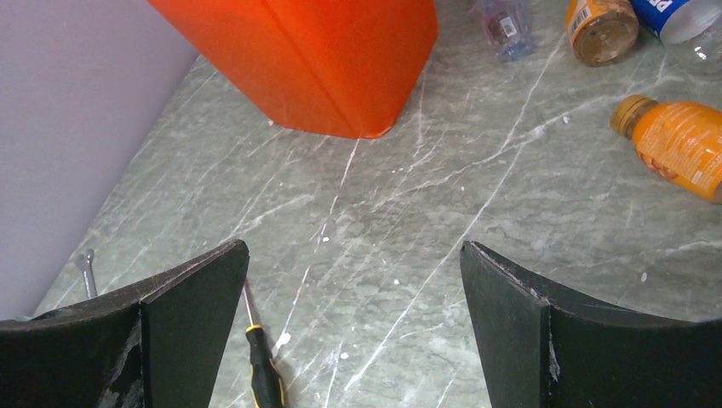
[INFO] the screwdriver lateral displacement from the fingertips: 99mm to the left
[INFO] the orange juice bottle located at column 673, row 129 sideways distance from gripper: 268mm to the right
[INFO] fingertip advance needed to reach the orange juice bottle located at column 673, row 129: 170mm
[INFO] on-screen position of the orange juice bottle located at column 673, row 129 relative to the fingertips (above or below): above
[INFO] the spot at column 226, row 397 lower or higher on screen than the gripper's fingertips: lower
